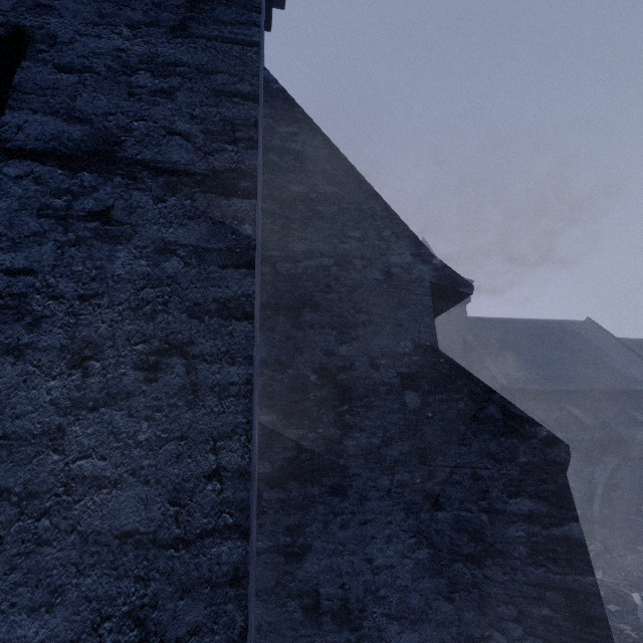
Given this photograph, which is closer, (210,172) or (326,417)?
(210,172)

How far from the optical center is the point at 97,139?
1750 mm

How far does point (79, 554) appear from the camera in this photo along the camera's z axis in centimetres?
119

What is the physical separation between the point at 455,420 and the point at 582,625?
6.45 feet

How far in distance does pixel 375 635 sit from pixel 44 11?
5704 millimetres

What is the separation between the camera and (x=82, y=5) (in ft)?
6.68

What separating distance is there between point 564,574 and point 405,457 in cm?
170

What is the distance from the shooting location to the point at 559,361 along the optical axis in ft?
72.1

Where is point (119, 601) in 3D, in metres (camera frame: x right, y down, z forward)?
(-0.73, 1.01, 1.16)

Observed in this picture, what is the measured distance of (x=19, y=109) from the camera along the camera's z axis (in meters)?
1.73

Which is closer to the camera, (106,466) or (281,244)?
(106,466)

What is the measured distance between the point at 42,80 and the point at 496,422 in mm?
4660

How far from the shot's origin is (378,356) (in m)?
4.21

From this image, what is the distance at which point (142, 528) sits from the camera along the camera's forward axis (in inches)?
48.9

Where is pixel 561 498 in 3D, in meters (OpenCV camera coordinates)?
(2.37, 1.75, 3.18)

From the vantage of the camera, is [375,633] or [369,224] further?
[369,224]

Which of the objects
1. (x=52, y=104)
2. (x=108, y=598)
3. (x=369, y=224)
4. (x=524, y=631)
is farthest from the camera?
(x=369, y=224)

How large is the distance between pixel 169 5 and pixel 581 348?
97.7ft

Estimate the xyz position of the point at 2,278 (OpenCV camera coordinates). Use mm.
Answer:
(-1429, -191, 1440)

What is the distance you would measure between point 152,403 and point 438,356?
3503 mm

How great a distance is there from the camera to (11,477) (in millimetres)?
1222

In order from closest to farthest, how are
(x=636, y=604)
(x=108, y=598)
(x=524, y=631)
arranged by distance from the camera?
(x=108, y=598) → (x=524, y=631) → (x=636, y=604)

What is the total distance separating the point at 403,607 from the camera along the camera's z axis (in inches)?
133
